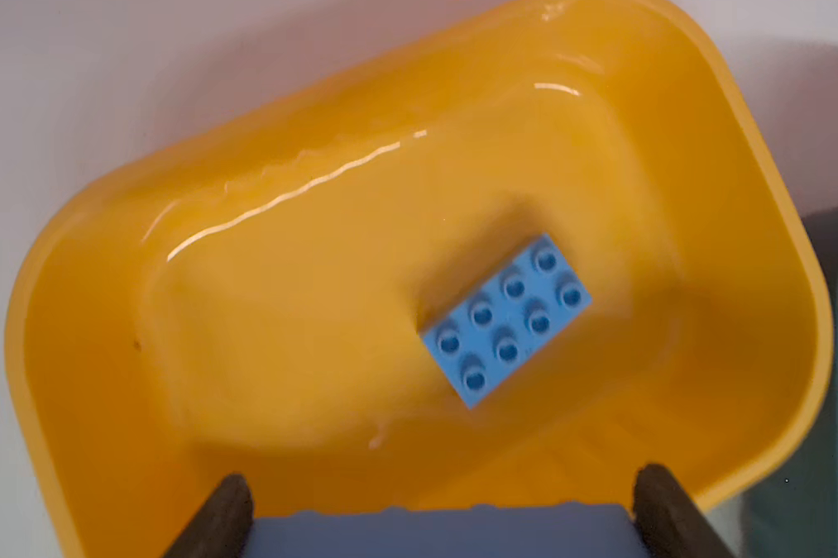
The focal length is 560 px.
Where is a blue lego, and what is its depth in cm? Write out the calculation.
Pixel: (521, 307)
Endpoints: (444, 371), (571, 269)
Apparent span = √((571 − 444)² + (371 − 269)²) = 163 px
Real span ≈ 6.2 cm
Distance from the camera = focal length × real span / apparent span = 560 × 6.2 / 163 = 21.3 cm
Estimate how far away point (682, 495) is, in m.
0.09
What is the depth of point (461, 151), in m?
0.24
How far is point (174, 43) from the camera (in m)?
0.24
